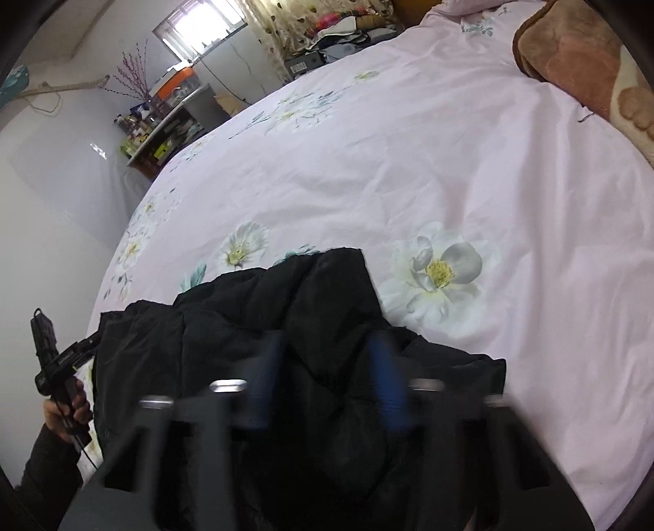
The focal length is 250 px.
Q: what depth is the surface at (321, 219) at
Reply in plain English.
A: Roughly 306 mm from the viewpoint.
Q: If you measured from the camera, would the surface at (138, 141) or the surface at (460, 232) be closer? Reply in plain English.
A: The surface at (460, 232) is the nearer one.
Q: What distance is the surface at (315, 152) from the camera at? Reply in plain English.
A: Depth: 389 mm.
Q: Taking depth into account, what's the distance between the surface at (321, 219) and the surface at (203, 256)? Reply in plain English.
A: It's about 237 mm.
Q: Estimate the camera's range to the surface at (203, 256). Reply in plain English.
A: About 408 mm from the camera.
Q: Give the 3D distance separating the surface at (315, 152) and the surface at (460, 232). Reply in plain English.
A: Just about 283 mm.
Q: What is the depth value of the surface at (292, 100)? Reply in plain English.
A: 622 mm.
